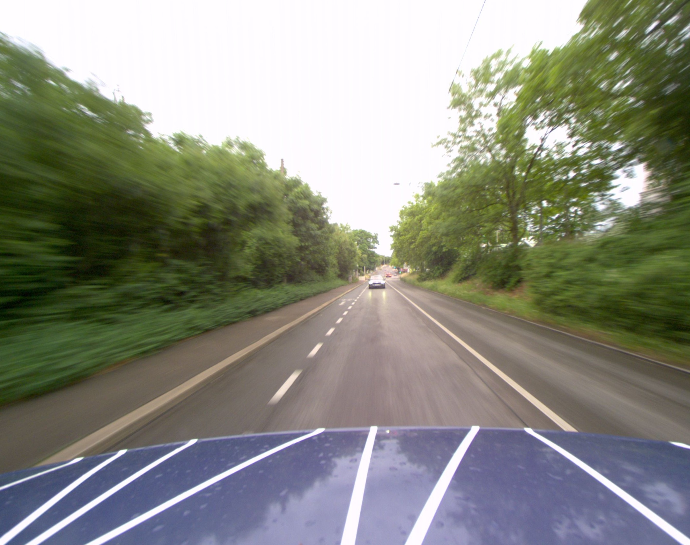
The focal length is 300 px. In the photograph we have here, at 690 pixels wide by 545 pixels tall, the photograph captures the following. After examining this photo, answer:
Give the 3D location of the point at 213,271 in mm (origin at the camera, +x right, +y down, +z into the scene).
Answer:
(-4151, -43, 10136)

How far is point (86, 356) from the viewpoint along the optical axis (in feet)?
15.4

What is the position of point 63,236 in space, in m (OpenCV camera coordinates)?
(-4.80, -0.62, 5.73)

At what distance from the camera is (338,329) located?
9.16 metres

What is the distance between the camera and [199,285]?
8721mm

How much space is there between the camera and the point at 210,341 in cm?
728

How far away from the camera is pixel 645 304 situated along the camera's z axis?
5391 mm

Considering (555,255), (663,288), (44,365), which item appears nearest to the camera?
(44,365)

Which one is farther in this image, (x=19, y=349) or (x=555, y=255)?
(x=555, y=255)

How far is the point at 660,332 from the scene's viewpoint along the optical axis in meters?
5.13

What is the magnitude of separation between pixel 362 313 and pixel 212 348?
22.9 feet

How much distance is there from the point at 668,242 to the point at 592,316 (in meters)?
2.52

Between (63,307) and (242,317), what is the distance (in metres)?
4.12

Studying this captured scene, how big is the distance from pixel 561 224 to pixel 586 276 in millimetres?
40364

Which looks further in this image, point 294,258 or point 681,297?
point 294,258

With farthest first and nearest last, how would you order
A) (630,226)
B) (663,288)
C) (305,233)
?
1. (305,233)
2. (630,226)
3. (663,288)

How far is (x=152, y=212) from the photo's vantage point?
23.2ft

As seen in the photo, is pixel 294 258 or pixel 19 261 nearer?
pixel 19 261

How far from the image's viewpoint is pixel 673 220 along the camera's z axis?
7.80 metres

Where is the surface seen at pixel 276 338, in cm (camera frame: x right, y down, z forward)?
(-171, 169, 792)

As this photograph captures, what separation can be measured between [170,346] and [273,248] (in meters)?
8.03

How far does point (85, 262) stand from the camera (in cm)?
608

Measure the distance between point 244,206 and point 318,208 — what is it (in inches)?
482
